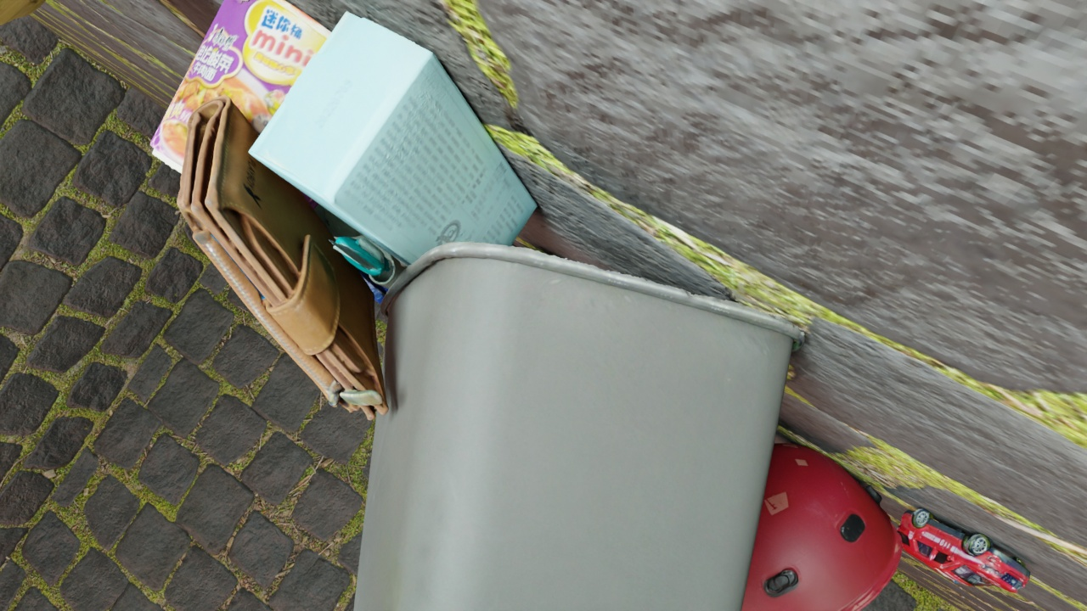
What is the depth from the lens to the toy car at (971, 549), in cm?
67.7
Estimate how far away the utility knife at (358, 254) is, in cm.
36.1
